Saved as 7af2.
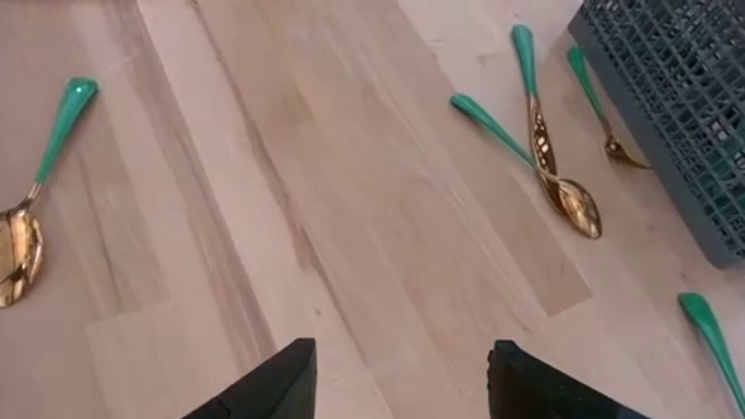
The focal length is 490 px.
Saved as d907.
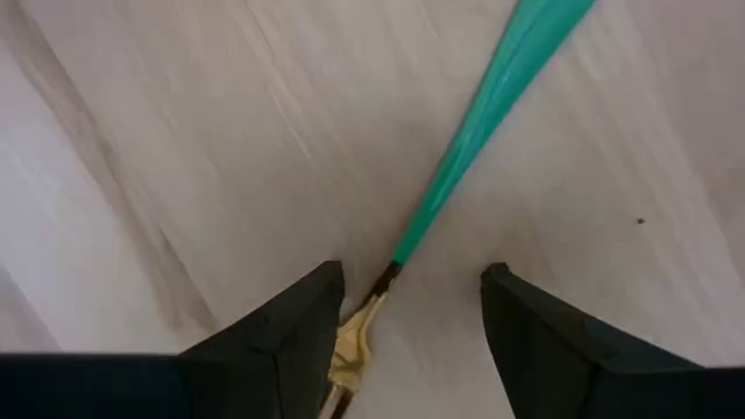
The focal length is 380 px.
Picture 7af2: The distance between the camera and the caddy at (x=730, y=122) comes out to 37.4 centimeters.
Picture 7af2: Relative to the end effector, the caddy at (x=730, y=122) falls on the right.
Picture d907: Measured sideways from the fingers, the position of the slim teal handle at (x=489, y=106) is 1.6 centimeters right.
